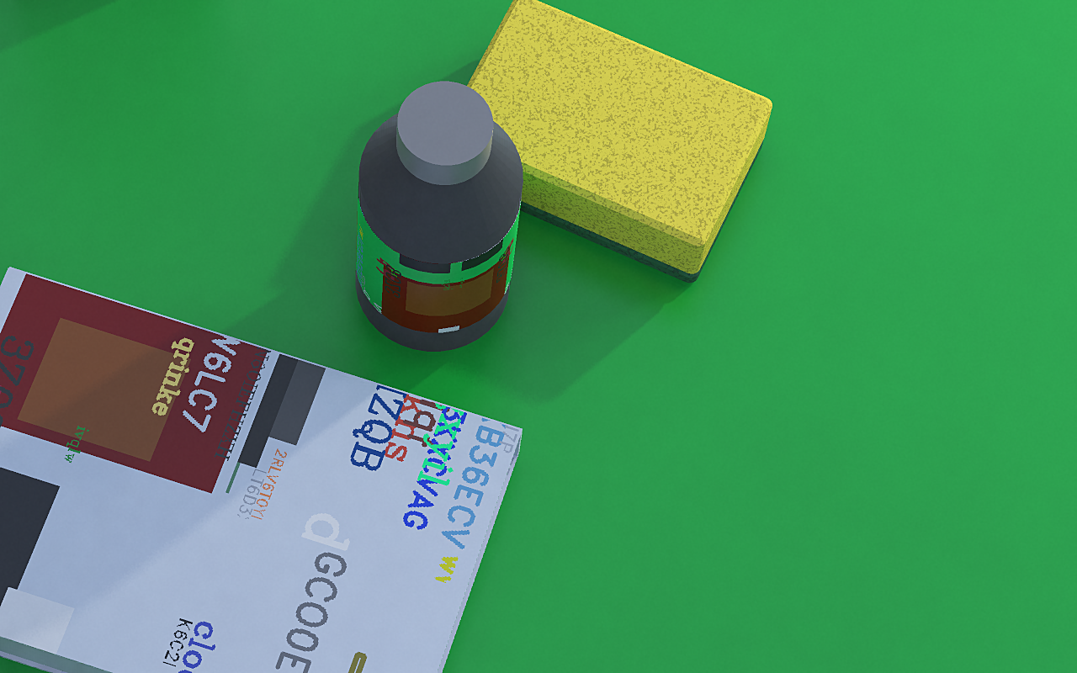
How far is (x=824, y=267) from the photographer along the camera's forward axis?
3.820 feet

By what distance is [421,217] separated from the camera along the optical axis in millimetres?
1066

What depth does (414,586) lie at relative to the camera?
1.082m

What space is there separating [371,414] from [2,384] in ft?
0.397

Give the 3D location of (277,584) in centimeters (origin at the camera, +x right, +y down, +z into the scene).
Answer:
(-8.4, 7.9, 108.0)

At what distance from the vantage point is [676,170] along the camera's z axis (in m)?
1.142

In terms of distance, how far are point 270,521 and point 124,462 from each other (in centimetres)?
5.1

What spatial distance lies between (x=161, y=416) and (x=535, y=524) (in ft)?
0.420

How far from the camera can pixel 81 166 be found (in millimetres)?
1163

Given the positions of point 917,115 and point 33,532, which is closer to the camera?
point 33,532

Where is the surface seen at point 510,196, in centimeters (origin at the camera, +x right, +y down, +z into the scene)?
(-0.9, -4.5, 107.6)

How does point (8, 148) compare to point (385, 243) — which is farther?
point (8, 148)

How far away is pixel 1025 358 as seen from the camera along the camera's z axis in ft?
3.786

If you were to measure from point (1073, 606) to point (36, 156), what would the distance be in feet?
1.259

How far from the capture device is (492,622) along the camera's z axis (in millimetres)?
1100

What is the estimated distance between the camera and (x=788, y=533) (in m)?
1.121
